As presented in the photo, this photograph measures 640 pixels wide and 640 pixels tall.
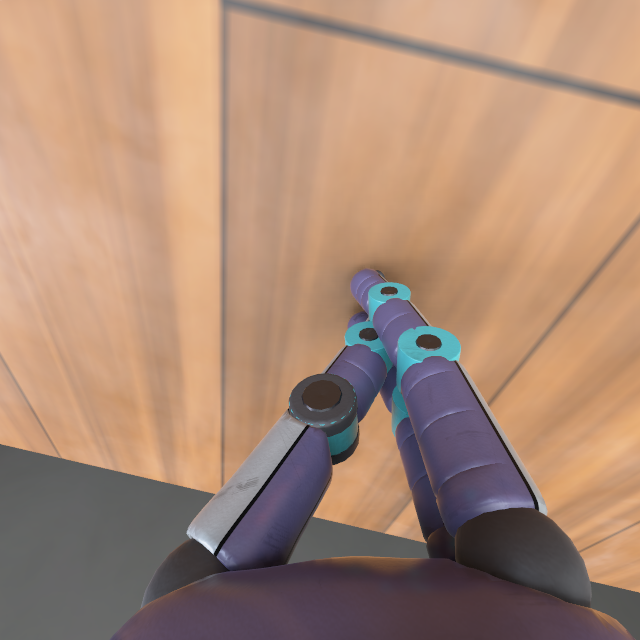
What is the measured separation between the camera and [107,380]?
0.185 metres

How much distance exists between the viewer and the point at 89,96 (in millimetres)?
99

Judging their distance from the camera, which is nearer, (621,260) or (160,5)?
(160,5)

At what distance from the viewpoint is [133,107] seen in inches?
3.90

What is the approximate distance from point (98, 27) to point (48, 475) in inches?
72.18

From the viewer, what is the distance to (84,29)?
8.9 centimetres

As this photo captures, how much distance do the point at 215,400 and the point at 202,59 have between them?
159 millimetres

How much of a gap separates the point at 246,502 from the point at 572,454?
0.643 ft

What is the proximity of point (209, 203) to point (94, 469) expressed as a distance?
5.753ft

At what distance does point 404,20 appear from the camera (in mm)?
79

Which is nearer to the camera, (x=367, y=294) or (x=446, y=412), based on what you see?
(x=446, y=412)

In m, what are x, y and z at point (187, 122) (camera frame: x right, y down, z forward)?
(-0.044, -0.065, 0.100)

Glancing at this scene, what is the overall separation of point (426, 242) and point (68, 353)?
20.2 centimetres

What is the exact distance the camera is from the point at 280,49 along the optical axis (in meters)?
0.086

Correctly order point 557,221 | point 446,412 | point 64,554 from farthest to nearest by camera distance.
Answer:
1. point 64,554
2. point 557,221
3. point 446,412

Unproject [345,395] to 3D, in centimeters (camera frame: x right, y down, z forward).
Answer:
(0.6, 1.9, 7.4)

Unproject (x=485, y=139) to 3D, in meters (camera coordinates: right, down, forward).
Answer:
(0.051, -0.055, 0.092)

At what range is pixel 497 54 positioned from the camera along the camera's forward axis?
81 millimetres

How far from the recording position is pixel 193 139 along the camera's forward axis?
0.102m

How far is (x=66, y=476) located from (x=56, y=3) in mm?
1799

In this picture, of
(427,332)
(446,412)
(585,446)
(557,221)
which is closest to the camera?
(446,412)

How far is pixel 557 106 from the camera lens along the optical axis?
0.085m
